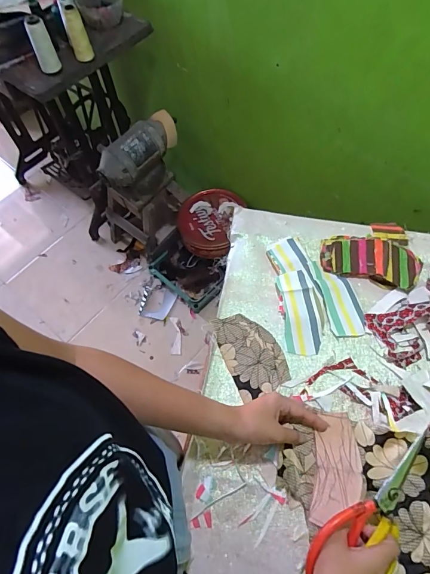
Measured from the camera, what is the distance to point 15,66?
90.1 centimetres

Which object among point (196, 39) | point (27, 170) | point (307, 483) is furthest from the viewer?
point (27, 170)

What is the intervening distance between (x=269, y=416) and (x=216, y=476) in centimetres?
11.5

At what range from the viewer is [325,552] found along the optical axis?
0.375 meters

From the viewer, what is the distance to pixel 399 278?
564 millimetres

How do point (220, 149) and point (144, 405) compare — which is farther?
point (220, 149)

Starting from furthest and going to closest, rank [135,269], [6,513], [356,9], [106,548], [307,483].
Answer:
[135,269]
[356,9]
[307,483]
[106,548]
[6,513]

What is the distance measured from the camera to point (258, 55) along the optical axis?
91.4 cm

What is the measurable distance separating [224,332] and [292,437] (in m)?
0.181

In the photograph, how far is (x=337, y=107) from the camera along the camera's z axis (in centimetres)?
88.7

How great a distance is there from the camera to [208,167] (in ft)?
4.495

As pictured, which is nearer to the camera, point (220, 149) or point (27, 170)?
point (220, 149)

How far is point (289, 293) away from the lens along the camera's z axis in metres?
0.567

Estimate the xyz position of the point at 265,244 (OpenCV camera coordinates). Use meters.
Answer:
(0.087, -0.072, 0.631)

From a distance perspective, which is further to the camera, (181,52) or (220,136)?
(220,136)

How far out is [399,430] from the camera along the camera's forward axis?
469mm

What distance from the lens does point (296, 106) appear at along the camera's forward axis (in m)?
0.963

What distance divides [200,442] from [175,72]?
1.096 m

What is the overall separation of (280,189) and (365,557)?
103.6 centimetres

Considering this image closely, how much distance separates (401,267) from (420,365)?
14.7 centimetres

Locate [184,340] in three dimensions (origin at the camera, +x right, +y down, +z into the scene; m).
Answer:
(-0.111, 0.197, 1.355)

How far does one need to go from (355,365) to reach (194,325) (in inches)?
35.17

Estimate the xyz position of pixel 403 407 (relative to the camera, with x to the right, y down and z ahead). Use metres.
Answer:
(0.253, 0.162, 0.493)
